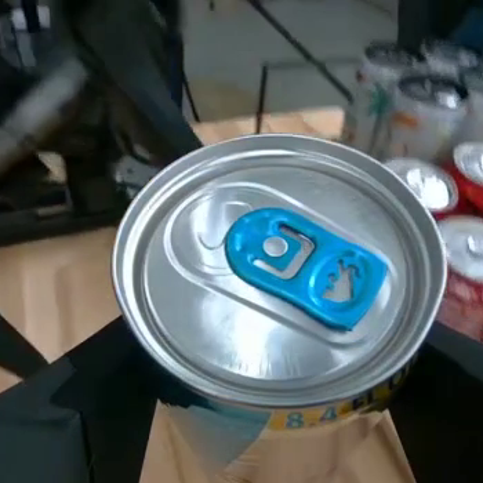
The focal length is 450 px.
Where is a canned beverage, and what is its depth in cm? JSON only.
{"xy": [425, 119], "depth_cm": 33.5}
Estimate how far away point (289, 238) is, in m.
0.073
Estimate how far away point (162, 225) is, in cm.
7.4
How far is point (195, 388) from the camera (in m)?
0.063
